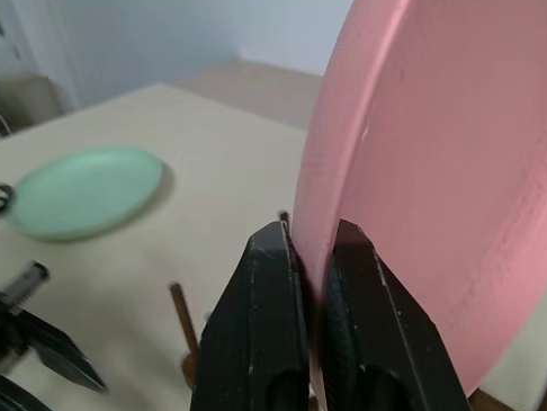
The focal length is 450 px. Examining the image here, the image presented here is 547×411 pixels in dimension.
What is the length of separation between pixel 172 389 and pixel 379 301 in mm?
279

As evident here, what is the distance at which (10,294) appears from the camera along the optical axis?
26.1 centimetres

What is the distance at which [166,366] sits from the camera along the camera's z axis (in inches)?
12.69

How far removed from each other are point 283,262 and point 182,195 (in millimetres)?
471

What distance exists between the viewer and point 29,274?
28.1cm

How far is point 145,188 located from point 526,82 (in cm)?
46.5

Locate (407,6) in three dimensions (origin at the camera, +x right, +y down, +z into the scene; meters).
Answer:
(0.019, -0.028, 0.062)

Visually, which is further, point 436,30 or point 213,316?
point 436,30

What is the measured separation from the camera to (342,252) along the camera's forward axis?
0.074 metres

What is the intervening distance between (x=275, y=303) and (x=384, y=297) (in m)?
0.017

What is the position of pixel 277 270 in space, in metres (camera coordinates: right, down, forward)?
(0.001, 0.010, 0.070)

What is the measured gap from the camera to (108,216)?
505 millimetres

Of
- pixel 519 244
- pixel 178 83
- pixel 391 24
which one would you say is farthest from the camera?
pixel 178 83

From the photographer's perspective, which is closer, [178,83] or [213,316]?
[213,316]

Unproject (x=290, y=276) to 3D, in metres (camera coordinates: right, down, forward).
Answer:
(0.003, 0.011, 0.070)

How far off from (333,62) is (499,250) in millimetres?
148

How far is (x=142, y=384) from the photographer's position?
0.312 m

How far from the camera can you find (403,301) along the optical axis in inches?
2.68

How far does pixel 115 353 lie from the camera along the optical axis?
0.335 m

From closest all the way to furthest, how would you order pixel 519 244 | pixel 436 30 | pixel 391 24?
pixel 391 24 → pixel 436 30 → pixel 519 244

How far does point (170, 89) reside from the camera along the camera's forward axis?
863 millimetres
